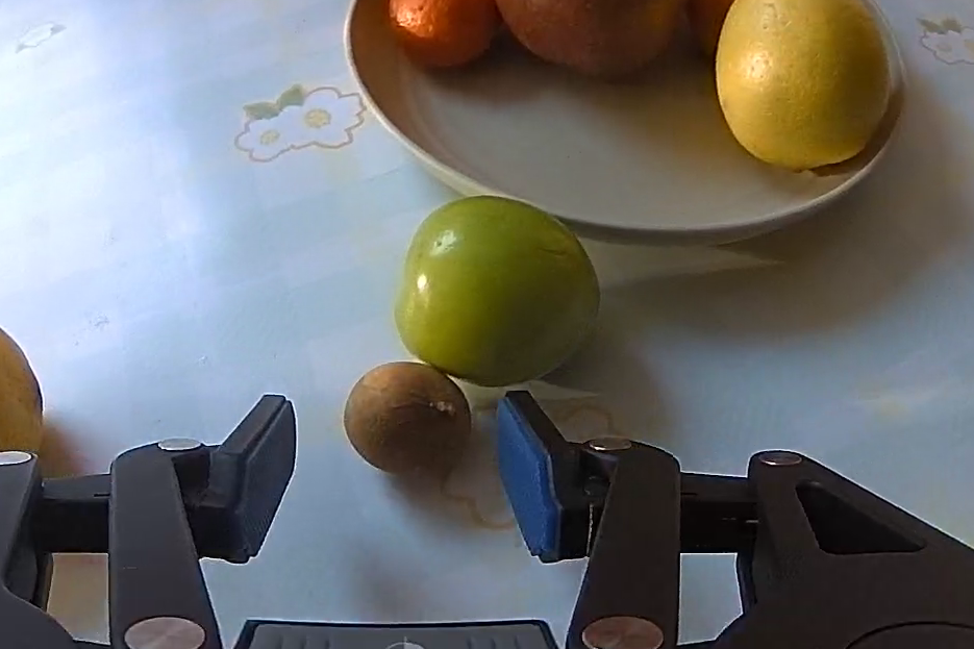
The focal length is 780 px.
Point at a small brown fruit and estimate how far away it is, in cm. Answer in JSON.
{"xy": [409, 417], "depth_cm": 17.0}
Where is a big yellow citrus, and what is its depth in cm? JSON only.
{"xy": [802, 63], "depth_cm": 19.2}
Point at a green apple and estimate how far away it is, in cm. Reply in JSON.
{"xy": [495, 286], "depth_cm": 17.1}
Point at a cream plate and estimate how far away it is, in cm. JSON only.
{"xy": [537, 167], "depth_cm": 24.0}
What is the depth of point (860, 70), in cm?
18.9
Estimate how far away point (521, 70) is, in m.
0.27
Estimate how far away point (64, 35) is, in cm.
33.9
